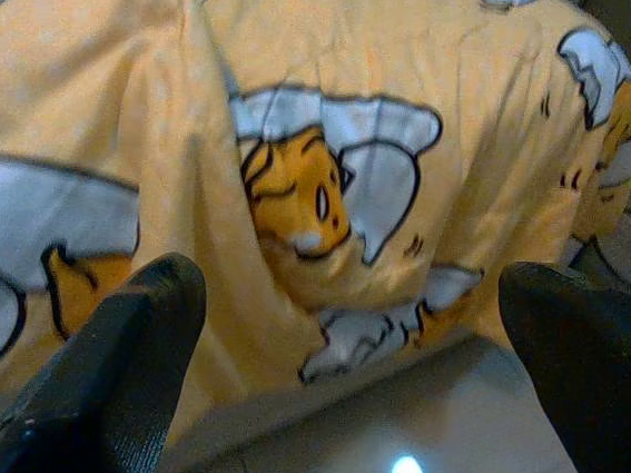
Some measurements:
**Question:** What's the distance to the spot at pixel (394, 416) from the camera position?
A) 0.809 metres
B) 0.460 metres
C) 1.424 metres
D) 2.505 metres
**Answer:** A

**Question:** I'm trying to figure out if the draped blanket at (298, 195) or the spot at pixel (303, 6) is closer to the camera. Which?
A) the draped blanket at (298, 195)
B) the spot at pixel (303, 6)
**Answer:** A

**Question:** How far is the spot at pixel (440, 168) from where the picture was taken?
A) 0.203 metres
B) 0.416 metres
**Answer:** B

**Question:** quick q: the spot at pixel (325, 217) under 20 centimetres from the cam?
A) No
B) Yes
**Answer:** A

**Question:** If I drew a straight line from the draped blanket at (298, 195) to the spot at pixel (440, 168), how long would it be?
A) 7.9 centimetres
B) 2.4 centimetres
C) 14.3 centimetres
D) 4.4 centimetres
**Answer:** C

